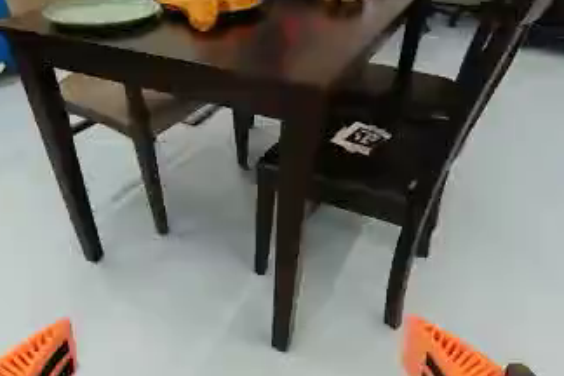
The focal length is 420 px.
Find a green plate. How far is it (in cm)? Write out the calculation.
Position in the image: (73, 16)
Opposite edges: (46, 16), (160, 8)
Apparent size = √((160 - 46)² + (16 - 8)²) = 114 px
Physical size ≈ 24.7 cm
Depth = focal length × physical size / apparent size = 420 × 24.7 / 114 = 91.0 cm
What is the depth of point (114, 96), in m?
1.360
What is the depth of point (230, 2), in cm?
87.5
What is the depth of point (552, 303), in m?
1.188
